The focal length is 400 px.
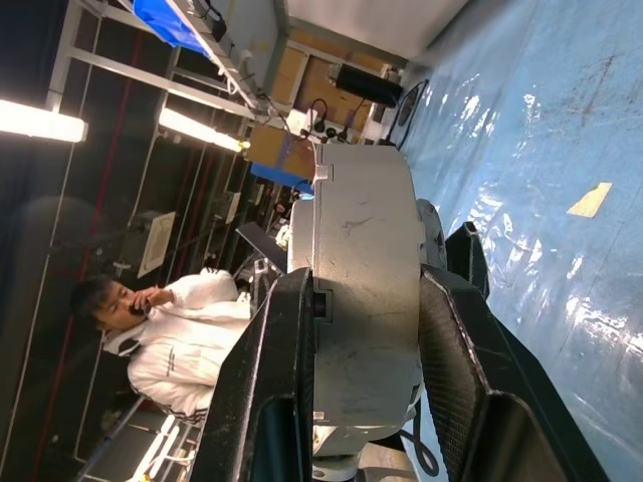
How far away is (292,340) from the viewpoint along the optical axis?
69 mm

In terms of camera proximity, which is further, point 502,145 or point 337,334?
point 502,145

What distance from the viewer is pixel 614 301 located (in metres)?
0.223

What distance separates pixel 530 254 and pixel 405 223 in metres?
0.257

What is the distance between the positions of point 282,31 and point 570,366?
35.25 inches

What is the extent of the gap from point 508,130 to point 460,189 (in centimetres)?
9.5

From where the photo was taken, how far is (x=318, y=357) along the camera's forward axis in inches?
3.73

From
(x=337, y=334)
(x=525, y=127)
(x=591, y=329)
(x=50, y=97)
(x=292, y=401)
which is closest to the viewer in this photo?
(x=292, y=401)

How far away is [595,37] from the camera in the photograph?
1.080 ft

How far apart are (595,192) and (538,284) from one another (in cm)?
7.4

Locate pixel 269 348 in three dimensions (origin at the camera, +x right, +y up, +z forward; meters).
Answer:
(-0.008, -0.018, 0.068)

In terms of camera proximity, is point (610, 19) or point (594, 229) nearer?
point (594, 229)

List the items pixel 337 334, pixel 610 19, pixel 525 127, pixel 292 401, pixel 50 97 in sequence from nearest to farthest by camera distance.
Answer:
pixel 292 401 → pixel 337 334 → pixel 610 19 → pixel 525 127 → pixel 50 97

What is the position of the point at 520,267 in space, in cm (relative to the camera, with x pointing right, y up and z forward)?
(16.2, -1.8, 31.6)

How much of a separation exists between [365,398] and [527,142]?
36.2 centimetres

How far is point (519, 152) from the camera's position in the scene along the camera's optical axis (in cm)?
38.5

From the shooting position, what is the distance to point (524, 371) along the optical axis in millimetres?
64

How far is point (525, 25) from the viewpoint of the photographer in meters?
0.478

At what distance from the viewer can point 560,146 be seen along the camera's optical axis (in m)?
0.324

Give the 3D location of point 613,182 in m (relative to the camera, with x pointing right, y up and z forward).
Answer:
(0.190, 0.041, 0.254)

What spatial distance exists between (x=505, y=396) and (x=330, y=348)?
0.042 meters

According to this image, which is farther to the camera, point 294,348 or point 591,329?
point 591,329

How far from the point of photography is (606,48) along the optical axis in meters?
0.310
